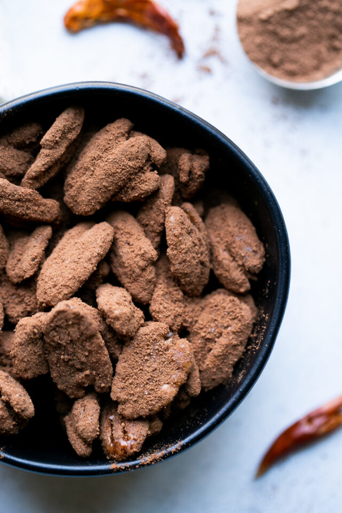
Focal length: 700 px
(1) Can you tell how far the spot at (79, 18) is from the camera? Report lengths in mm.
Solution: 249
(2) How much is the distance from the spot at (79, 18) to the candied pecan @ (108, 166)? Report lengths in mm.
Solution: 75
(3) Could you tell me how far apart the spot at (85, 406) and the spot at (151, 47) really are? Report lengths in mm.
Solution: 130
